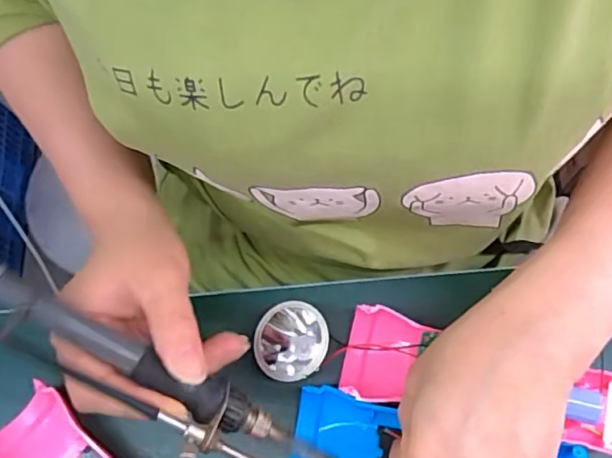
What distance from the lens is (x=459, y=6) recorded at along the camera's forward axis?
0.622 ft

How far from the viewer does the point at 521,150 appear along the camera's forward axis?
0.222 metres

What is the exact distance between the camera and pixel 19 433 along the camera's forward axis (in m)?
0.339

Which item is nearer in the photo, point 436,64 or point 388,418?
point 436,64

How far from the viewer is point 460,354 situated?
24.1 centimetres

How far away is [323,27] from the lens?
0.667 feet

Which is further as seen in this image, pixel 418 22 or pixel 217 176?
pixel 217 176

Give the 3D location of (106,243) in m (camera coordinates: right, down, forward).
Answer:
(-0.100, 0.007, 0.290)

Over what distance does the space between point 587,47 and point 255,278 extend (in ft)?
0.947

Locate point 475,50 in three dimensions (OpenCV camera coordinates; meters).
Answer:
(0.059, -0.063, 0.197)

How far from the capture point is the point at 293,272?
41.8 cm

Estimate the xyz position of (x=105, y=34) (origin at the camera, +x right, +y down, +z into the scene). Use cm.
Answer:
(-7.9, -7.7, 22.9)

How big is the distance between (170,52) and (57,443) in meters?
0.239

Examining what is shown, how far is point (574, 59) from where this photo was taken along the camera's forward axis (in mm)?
196

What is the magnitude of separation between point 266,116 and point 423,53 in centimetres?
6.6

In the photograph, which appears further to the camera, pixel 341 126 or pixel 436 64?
pixel 341 126

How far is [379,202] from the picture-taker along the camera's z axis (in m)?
0.264

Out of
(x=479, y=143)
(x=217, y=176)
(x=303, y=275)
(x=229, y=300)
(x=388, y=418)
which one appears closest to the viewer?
(x=479, y=143)

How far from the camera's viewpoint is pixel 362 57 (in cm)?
20.6

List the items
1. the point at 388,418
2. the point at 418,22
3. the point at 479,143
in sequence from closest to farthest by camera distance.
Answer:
1. the point at 418,22
2. the point at 479,143
3. the point at 388,418

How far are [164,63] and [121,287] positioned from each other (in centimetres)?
10.2

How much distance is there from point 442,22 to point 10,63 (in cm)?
26.4
